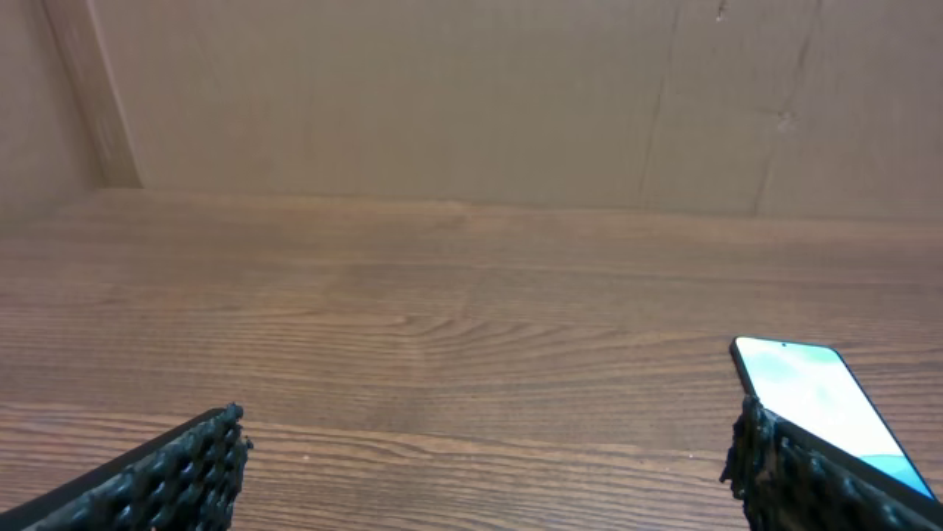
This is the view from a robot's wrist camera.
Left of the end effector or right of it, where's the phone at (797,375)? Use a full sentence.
The lateral correction needed for the phone at (797,375) is to the right.
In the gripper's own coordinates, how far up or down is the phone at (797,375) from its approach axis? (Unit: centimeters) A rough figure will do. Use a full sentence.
The TCP, moving up or down in the gripper's own frame to center on the phone at (797,375), needs to go 15 centimeters down.
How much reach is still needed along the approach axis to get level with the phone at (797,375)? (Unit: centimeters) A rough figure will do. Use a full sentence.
Measured along the approach axis, the fingertips are short of the phone at (797,375) by 20 centimeters.
